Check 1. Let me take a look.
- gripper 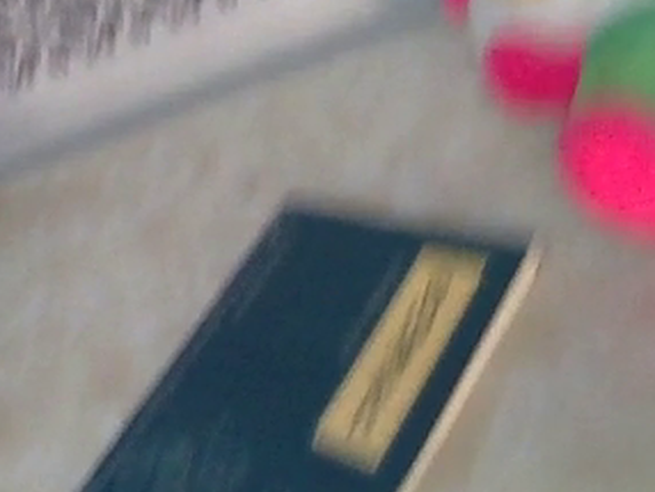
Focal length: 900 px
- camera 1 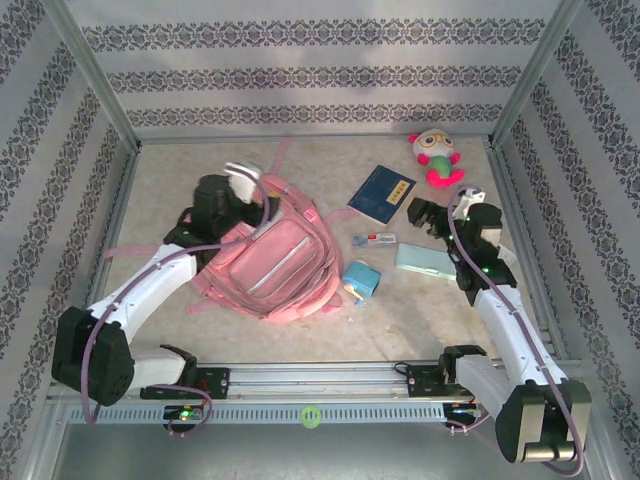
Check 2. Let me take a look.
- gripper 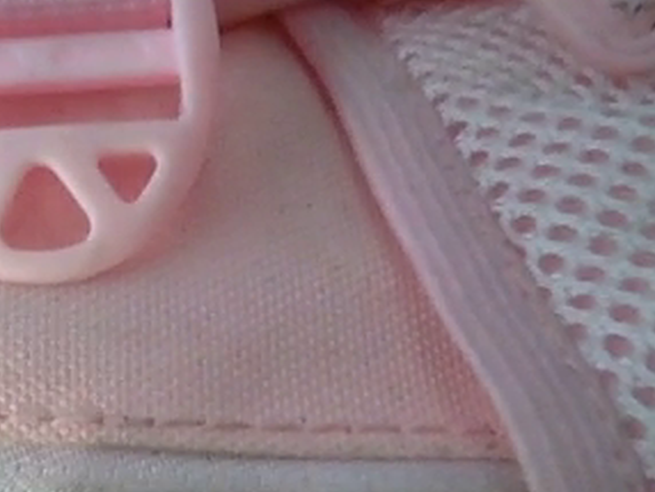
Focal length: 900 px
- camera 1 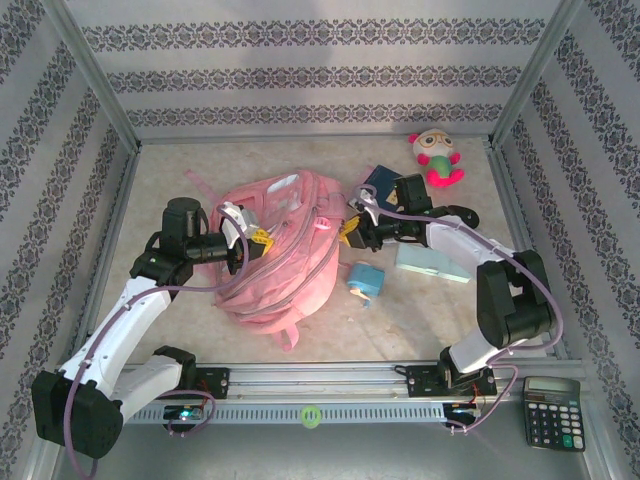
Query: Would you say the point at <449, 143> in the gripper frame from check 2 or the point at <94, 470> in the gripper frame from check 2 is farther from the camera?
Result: Farther: the point at <449, 143> in the gripper frame from check 2
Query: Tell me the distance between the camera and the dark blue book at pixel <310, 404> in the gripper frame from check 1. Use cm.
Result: About 36.2 centimeters from the camera.
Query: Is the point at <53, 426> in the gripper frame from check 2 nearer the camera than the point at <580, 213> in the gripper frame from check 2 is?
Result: yes
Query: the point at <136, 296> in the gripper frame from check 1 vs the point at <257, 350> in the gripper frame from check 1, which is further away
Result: It's the point at <136, 296> in the gripper frame from check 1.
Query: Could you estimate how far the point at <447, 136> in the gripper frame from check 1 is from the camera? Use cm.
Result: 44.7 centimeters from the camera.
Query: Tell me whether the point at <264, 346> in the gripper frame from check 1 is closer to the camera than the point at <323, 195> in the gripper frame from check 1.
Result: yes
